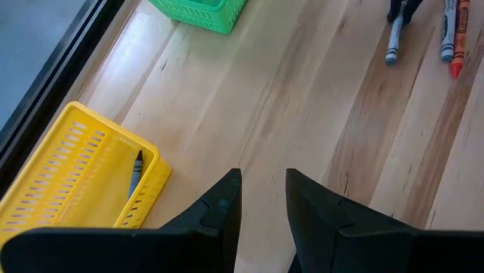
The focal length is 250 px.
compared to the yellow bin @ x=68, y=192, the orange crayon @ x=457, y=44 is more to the right in this shot.
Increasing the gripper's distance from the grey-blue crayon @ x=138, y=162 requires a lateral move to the right.
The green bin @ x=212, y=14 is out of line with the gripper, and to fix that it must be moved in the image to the right.
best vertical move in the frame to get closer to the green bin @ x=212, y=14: up
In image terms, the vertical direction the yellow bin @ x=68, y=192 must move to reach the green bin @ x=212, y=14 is up.
